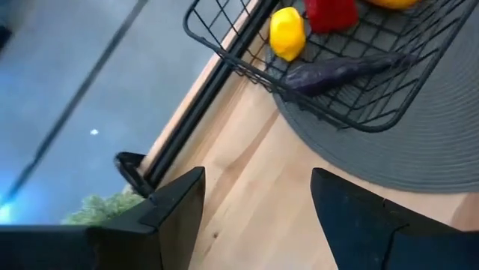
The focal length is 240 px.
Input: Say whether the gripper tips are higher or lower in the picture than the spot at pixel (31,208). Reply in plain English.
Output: The gripper tips are higher in the picture.
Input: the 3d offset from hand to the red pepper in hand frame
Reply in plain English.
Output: The displacement from the fingertips to the red pepper in the end-effector frame is 0.104 meters right, 0.097 meters up and 0.242 meters forward.
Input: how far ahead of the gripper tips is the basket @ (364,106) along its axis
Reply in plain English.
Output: Only counting the approach direction, the basket is forward of the fingertip plane by 0.200 meters.
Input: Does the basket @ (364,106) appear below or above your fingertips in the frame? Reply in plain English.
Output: The basket @ (364,106) appears above the fingertips in the frame.
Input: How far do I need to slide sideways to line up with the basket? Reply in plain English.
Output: The left/right gap between the gripper fingers and the basket measures 0.143 meters right.
